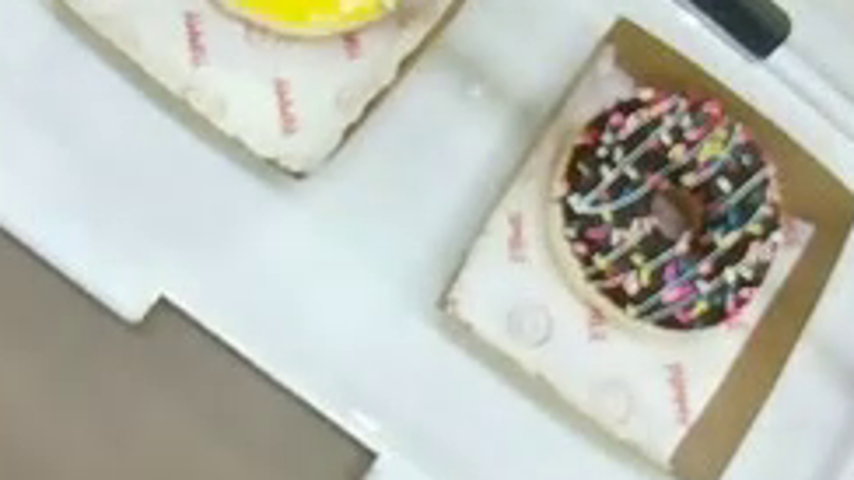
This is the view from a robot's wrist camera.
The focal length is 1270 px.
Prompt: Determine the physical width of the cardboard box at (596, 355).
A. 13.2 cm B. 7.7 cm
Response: A. 13.2 cm

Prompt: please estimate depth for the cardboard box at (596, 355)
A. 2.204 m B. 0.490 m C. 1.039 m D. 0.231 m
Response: B. 0.490 m

